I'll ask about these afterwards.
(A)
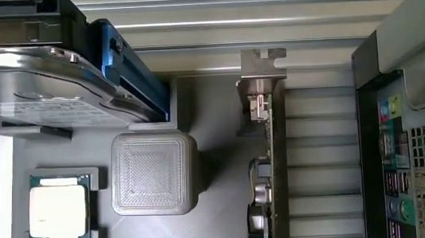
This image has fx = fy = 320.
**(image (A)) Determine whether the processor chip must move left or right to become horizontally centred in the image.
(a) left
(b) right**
b

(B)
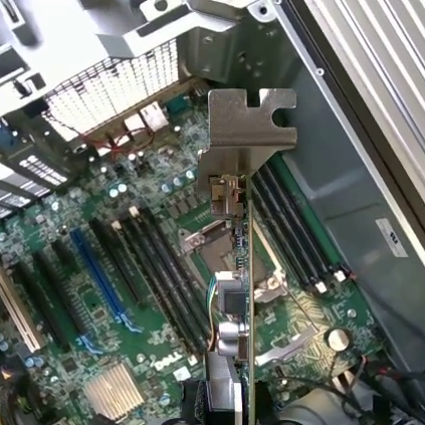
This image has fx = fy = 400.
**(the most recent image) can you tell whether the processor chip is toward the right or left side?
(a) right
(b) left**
b

